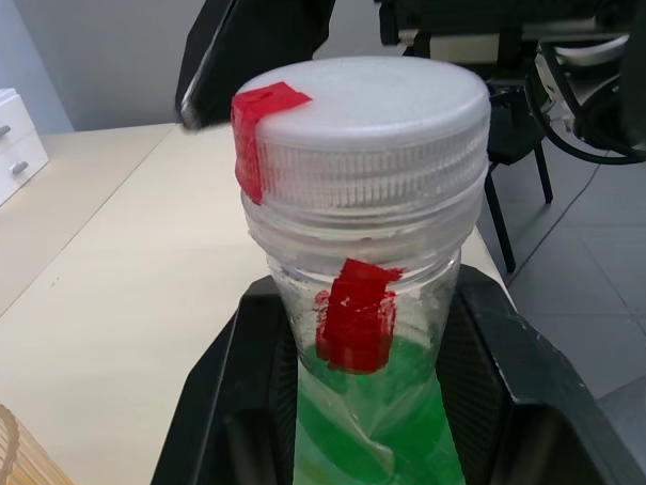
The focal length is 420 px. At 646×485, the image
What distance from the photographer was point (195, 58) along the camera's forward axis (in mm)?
75

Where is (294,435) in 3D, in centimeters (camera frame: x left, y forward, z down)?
(0.5, 7.1, 3.2)

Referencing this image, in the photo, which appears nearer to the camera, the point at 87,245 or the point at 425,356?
the point at 425,356

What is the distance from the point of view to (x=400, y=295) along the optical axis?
0.061m

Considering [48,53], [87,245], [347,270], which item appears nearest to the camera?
[347,270]

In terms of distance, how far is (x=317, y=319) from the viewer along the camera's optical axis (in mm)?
66

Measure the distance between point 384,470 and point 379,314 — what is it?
0.163 feet

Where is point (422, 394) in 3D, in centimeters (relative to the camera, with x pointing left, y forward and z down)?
(-1.9, 8.1, 2.9)

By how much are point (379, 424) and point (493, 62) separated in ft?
0.299

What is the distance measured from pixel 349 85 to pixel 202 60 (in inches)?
1.14

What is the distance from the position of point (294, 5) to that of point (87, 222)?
0.442 metres

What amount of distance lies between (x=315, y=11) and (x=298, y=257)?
2.65 inches

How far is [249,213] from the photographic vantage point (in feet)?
0.205

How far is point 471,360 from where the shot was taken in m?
0.064

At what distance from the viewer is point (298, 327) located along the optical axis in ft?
0.231

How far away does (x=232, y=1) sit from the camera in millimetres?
74

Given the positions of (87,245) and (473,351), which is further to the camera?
(87,245)

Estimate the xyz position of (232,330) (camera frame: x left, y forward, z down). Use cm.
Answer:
(1.5, 6.8, 1.4)

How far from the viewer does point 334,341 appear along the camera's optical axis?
0.066 metres

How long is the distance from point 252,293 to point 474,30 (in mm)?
82

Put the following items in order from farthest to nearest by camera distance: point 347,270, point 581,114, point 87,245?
point 87,245 > point 581,114 > point 347,270

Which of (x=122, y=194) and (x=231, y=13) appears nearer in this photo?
(x=231, y=13)

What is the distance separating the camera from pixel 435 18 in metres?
0.105
